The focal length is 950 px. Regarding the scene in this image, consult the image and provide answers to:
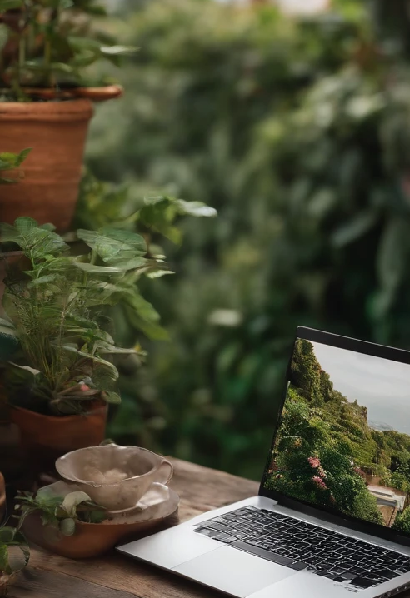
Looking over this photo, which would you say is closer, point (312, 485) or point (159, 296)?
point (312, 485)

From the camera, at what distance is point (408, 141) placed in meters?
3.06

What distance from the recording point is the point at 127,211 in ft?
12.9

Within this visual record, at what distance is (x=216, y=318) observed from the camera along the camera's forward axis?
3.63 m

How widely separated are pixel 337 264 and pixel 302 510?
2.13m

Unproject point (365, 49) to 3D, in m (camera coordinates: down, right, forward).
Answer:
(-0.90, 0.58, 3.41)

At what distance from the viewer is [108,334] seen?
1426 millimetres

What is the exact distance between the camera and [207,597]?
1.17 meters

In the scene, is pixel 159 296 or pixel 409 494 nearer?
pixel 409 494

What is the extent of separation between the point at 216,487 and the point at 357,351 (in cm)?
37

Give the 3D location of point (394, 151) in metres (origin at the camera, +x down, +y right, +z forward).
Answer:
(-0.48, 0.62, 3.09)

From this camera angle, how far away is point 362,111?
3221 millimetres

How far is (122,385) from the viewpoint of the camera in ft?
6.35

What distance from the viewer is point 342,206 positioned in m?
3.37

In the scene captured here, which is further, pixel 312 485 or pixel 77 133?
pixel 77 133

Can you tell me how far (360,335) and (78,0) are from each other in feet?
6.81

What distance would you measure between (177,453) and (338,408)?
2.27m

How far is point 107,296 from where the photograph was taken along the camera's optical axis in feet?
4.60

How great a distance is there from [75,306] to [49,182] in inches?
12.5

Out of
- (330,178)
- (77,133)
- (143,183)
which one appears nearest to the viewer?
(77,133)

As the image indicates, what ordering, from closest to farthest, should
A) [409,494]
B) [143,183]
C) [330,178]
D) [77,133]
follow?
[409,494] < [77,133] < [330,178] < [143,183]

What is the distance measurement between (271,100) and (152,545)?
125 inches

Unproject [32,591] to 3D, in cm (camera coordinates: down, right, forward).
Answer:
(37, -21, 118)
